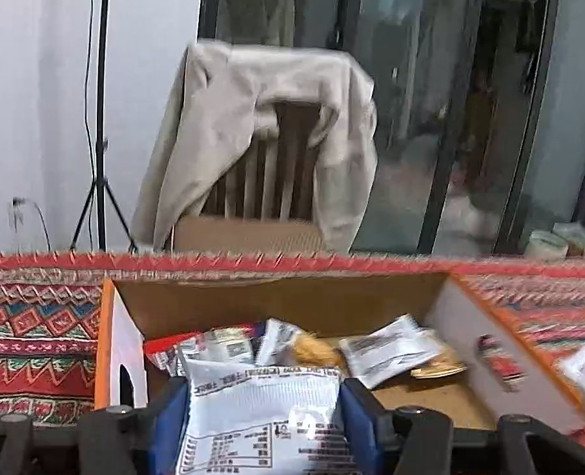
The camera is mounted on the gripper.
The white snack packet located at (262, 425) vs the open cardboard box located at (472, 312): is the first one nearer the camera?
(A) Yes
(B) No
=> (A) Yes
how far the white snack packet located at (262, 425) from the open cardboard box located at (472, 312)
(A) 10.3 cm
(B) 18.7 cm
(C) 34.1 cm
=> (C) 34.1 cm
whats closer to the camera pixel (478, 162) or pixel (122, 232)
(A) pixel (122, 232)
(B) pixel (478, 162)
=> (A) pixel (122, 232)
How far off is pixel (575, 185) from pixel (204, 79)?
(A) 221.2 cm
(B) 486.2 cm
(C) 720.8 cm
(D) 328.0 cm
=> (A) 221.2 cm
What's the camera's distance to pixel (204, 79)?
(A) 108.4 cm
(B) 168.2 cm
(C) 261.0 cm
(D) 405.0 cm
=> (A) 108.4 cm
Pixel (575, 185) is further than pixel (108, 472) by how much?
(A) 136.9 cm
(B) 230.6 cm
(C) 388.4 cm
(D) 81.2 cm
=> (B) 230.6 cm
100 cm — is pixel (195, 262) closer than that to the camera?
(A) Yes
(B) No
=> (A) Yes
